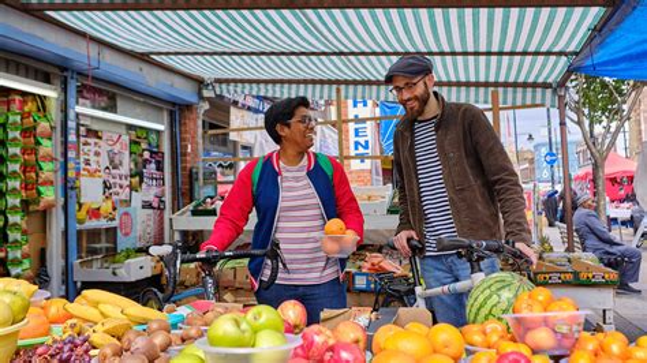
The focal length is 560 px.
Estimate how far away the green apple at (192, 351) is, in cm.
175.5
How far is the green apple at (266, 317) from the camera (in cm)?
168.7
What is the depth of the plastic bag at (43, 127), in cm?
600.0
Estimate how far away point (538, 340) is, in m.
1.741
